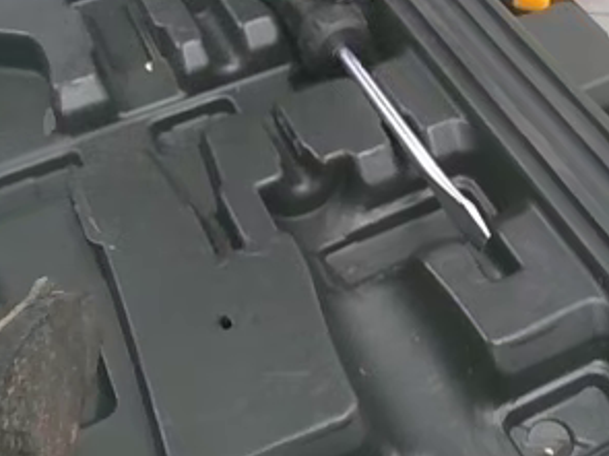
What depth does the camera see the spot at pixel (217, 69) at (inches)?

Roughly 9 inches from the viewpoint.

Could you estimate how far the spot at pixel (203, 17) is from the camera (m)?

Roughly 0.24 metres from the viewpoint.

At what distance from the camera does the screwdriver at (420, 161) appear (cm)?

It's roughly 19 centimetres from the lens.

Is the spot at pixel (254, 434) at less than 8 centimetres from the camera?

No

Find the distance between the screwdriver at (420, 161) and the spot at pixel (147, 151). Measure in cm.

Best guess: 7 centimetres.

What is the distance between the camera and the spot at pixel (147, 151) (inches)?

I'd say 8 inches.

